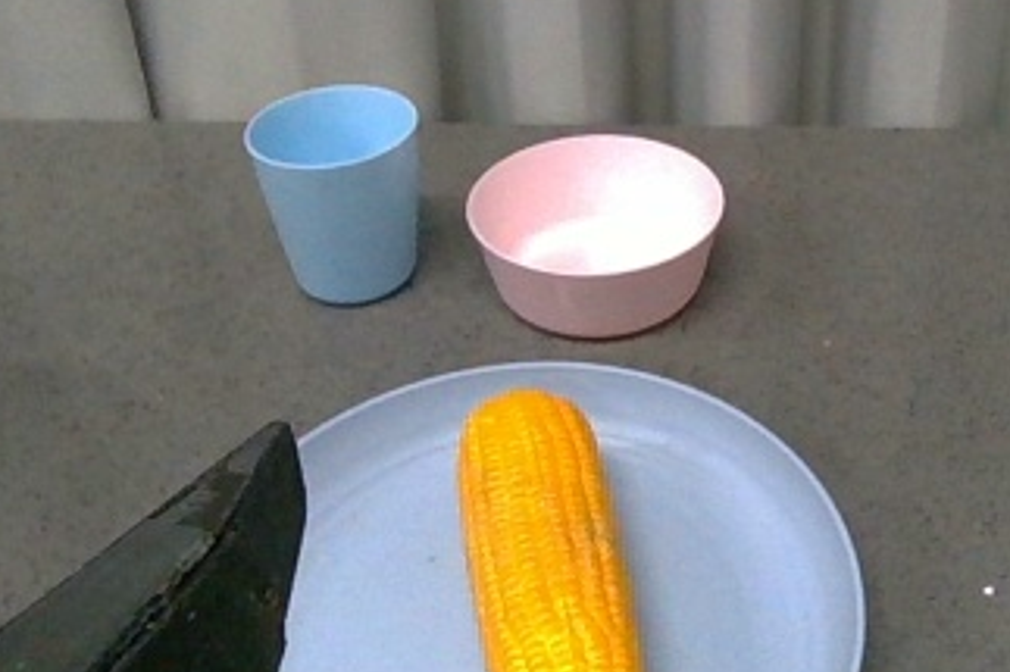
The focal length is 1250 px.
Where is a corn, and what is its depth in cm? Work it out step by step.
Position in the image: (555, 598)
Endpoints: (481, 622), (631, 594)
Size in pixels = √((631 − 481)² + (622 − 594)²) = 153 px
Actual size ≈ 4.7 cm
Depth = focal length × actual size / size in pixels = 1250 × 4.7 / 153 = 38.4 cm
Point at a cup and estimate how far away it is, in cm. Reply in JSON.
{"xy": [336, 195], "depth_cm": 54.2}
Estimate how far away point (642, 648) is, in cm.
40.8
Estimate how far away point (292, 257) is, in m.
0.578
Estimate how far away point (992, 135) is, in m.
0.730
